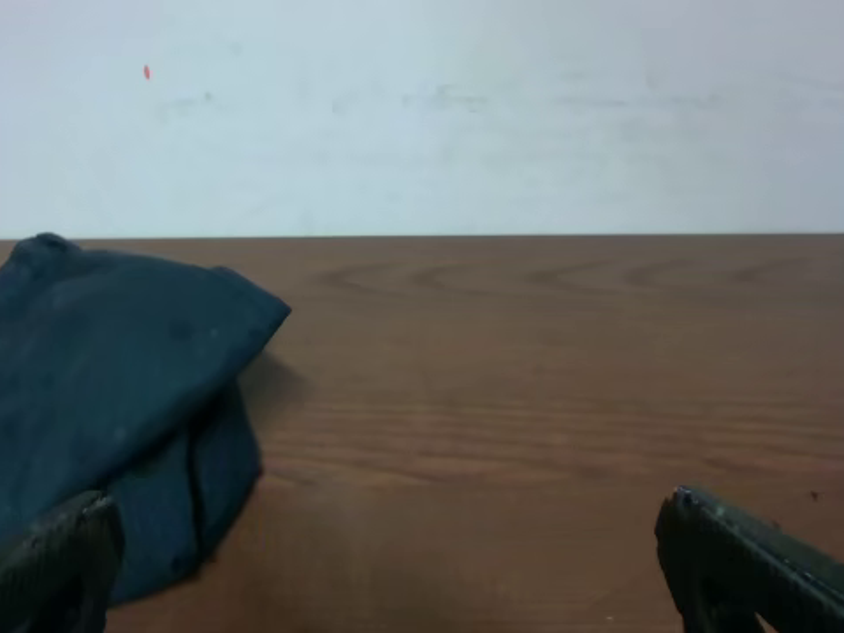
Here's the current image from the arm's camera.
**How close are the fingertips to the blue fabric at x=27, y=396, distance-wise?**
235 millimeters

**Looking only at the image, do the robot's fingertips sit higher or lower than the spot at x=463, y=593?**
higher

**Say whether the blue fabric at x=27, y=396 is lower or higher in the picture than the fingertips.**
higher

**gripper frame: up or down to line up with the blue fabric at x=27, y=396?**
down

